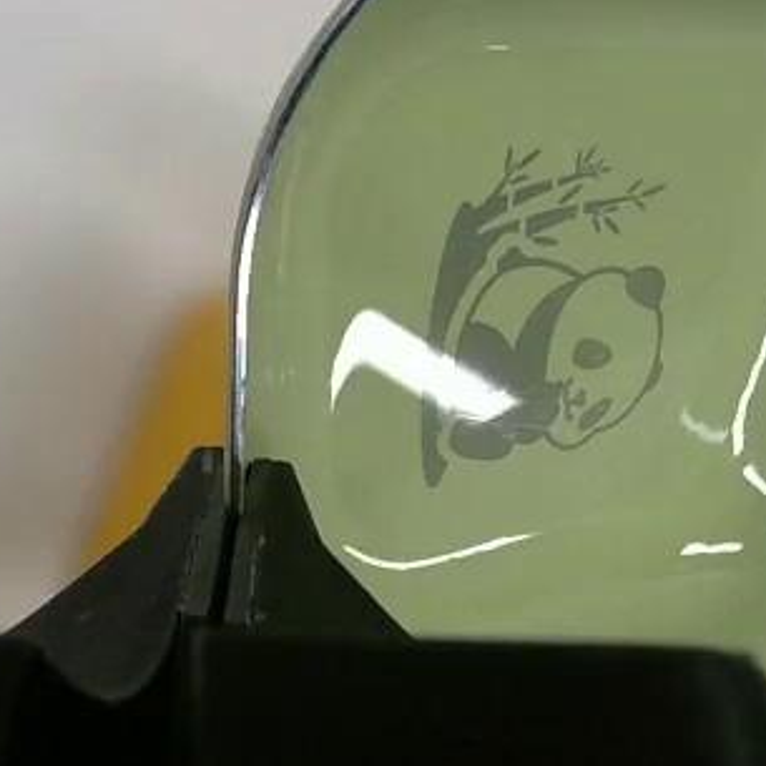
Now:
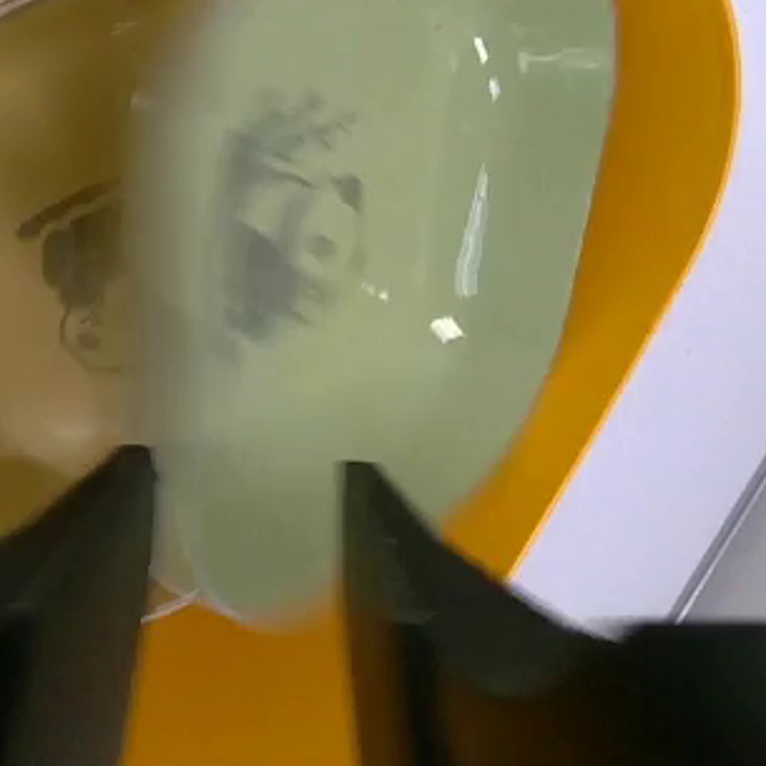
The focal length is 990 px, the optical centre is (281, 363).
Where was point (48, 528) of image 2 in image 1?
on the gripper
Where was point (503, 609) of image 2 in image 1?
on the gripper
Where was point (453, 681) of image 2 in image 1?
on the gripper
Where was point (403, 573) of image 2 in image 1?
on the gripper
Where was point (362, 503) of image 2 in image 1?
on the gripper
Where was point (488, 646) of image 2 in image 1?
on the gripper
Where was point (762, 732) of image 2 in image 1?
on the gripper
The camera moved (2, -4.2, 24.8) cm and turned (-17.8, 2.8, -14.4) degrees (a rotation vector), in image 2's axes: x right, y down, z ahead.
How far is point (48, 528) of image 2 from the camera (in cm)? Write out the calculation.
Same point in image 1: it moves with the camera, so can't triangulate
Estimated depth ~ 10.9 cm
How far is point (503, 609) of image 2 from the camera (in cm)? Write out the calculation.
Same point in image 1: it moves with the camera, so can't triangulate
Estimated depth ~ 8.7 cm
